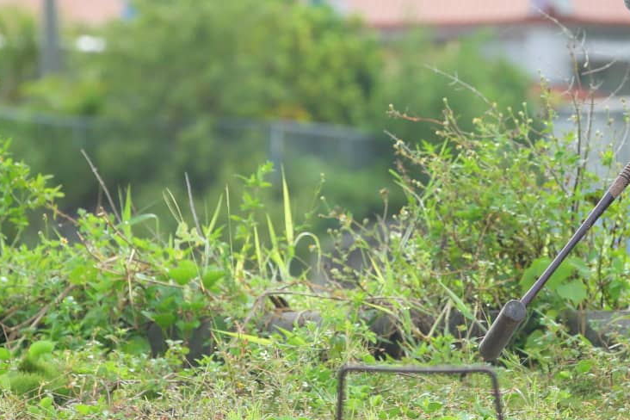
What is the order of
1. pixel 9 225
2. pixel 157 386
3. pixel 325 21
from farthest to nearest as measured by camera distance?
1. pixel 325 21
2. pixel 9 225
3. pixel 157 386

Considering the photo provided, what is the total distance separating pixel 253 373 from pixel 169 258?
1.53m

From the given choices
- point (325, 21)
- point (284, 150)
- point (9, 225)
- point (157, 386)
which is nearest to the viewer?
point (157, 386)

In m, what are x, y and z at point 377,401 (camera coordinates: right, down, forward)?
(0.20, 0.60, 10.15)

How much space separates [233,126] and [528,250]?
135 feet

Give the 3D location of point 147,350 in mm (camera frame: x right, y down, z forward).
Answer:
(-596, 501, 11522)

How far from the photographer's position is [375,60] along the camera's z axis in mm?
59793

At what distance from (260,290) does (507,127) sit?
1158mm

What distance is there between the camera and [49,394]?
1006cm

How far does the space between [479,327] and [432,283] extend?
1.58ft

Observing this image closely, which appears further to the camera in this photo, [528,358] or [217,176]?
[217,176]

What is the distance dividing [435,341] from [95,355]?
3.79 feet

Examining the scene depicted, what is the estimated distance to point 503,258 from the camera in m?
11.6

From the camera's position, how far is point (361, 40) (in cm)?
6024

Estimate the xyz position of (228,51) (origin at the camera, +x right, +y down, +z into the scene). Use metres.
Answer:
(-1.50, -2.75, 55.83)

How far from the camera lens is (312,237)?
12.8 meters

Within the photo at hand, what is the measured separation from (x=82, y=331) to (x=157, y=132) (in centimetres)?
4218

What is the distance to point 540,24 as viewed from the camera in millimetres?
64405

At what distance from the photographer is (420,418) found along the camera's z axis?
9.85 m

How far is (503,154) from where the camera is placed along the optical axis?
11809mm

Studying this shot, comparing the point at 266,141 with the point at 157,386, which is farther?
the point at 266,141

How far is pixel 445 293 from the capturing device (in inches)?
460

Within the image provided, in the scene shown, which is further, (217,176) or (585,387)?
(217,176)
